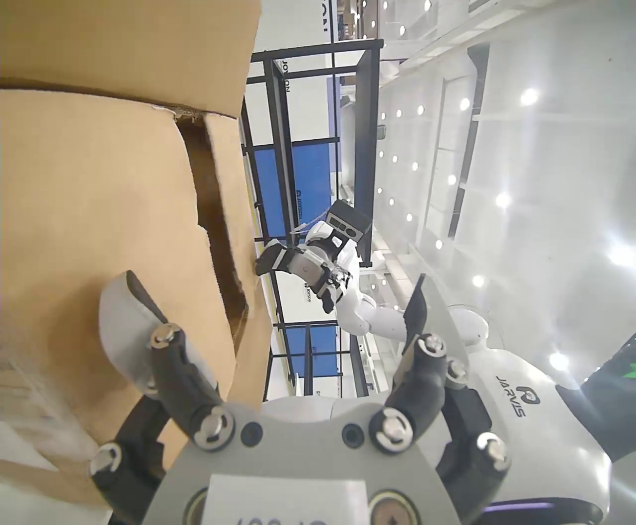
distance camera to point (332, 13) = 2.212 m.
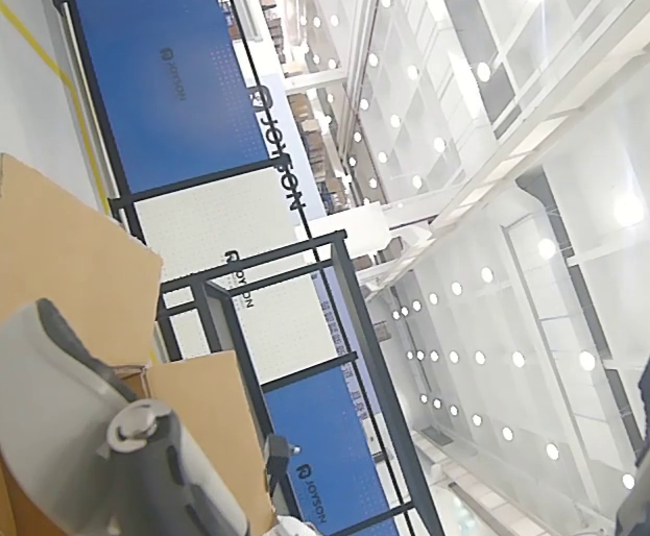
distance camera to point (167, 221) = 3.469 m.
